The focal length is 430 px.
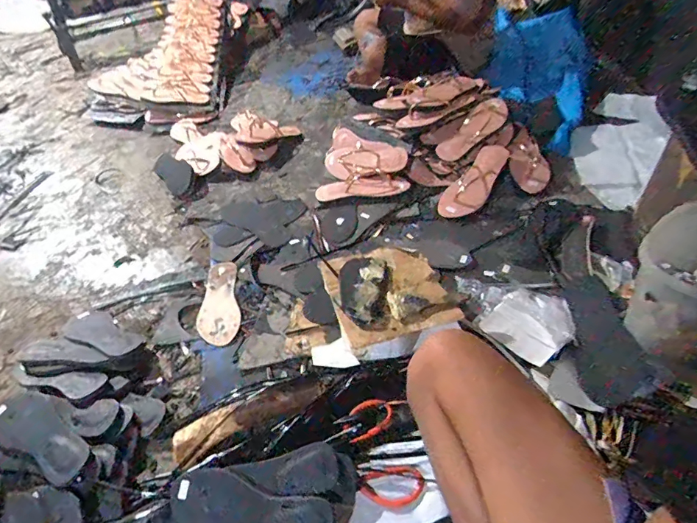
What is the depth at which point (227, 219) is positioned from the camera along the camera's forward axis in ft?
3.805

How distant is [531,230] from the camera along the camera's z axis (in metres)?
1.049

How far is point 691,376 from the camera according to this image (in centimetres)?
66.8

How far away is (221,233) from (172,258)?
13.9 centimetres

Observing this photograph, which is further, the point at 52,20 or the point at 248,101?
the point at 52,20

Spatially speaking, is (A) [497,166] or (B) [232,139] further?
(B) [232,139]

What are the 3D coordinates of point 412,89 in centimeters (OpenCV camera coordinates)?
(18.6, -50.4, 126.3)

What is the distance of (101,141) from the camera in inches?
59.22

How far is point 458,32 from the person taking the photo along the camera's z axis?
1448 mm

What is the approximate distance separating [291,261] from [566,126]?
875mm

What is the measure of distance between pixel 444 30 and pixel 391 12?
0.670 feet

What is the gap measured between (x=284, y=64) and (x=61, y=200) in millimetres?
1039

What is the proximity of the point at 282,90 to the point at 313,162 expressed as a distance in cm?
49.4

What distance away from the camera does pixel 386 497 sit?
635mm

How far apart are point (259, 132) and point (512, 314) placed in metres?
0.942

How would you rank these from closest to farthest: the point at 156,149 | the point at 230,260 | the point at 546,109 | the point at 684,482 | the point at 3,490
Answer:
1. the point at 684,482
2. the point at 3,490
3. the point at 230,260
4. the point at 546,109
5. the point at 156,149

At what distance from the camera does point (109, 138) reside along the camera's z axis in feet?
4.963

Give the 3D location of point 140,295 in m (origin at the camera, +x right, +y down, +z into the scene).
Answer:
(-0.491, 0.079, 0.987)

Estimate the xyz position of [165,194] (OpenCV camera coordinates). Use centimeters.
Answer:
(-54.8, -19.8, 125.3)

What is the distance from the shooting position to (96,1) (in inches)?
78.87

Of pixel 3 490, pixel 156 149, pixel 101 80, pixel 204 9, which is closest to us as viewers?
pixel 3 490

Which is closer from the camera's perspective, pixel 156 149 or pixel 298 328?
pixel 298 328

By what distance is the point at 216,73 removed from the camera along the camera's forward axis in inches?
67.77
